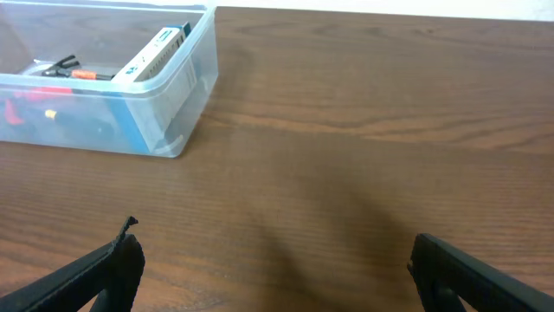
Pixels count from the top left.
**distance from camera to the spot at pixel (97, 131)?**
about 27.3 cm

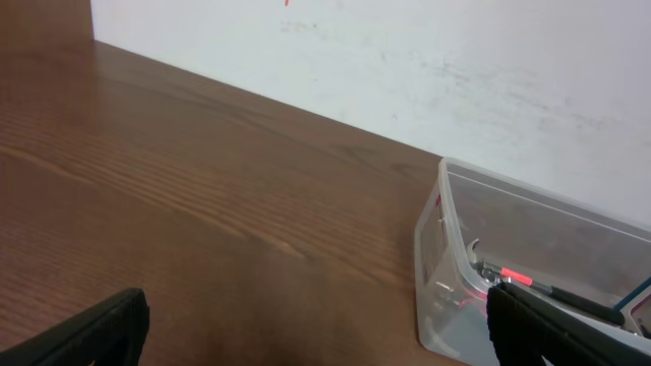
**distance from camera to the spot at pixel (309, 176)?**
about 44.6 cm

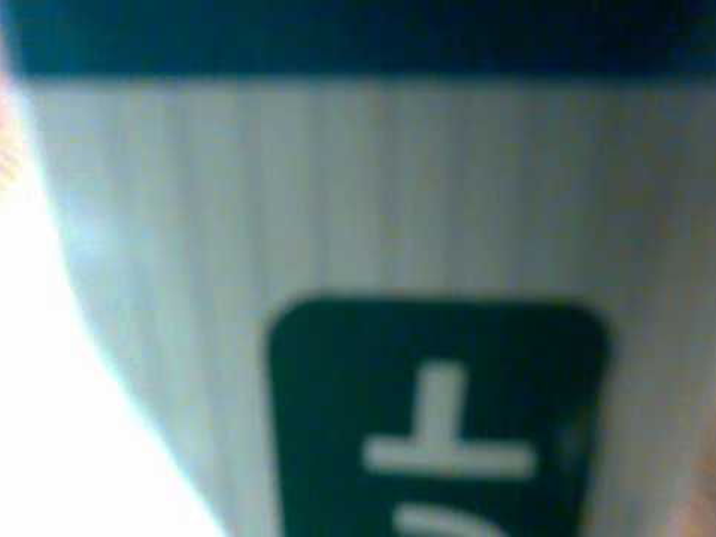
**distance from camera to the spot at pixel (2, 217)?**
about 40.4 cm

